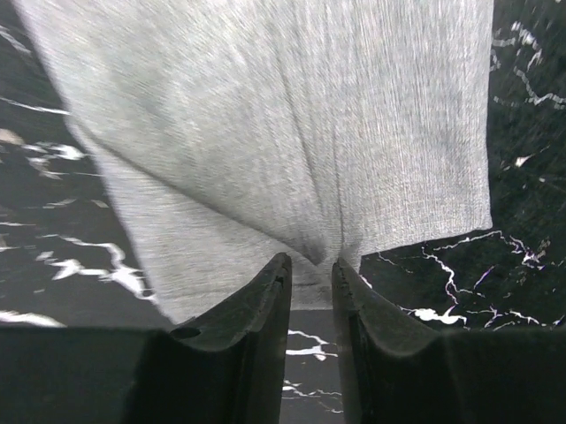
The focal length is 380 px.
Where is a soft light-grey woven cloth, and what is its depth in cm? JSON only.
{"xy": [277, 121], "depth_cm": 15.2}
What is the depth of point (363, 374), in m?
0.06
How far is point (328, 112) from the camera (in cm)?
15.4
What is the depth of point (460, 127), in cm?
16.6
